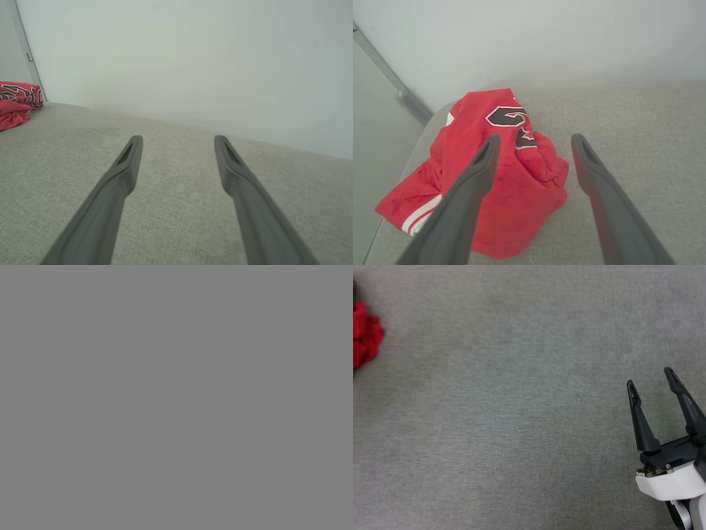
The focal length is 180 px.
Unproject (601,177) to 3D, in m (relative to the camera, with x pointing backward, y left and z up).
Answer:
(-0.073, -0.030, -0.019)

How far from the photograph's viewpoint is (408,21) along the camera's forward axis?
1.399ft

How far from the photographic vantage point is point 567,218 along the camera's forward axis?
206 mm

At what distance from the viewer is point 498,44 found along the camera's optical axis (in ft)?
1.498

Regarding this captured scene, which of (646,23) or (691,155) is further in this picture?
(646,23)

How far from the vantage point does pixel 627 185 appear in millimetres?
215

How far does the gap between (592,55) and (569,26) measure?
99 millimetres

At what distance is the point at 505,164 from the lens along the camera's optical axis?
0.167 m

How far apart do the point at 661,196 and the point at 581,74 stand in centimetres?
38.9

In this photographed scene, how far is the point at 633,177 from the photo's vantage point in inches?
8.63

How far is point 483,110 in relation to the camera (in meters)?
0.225

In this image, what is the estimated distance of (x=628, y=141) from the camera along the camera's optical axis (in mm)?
250

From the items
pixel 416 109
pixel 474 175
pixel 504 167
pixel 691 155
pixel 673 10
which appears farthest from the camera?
pixel 416 109

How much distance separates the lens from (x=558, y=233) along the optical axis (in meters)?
0.198

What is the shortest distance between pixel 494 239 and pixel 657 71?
0.562 meters

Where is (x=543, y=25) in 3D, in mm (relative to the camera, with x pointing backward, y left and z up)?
(-409, -32, 248)

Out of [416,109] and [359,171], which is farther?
[416,109]

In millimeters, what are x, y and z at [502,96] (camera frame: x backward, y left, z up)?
(-249, 36, 48)

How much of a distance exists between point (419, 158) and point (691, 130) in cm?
43.1

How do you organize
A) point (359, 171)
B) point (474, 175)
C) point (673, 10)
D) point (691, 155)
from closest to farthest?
point (474, 175)
point (691, 155)
point (673, 10)
point (359, 171)

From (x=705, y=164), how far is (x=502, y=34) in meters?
0.464

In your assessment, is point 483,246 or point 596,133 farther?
point 596,133

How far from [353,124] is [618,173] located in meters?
0.586
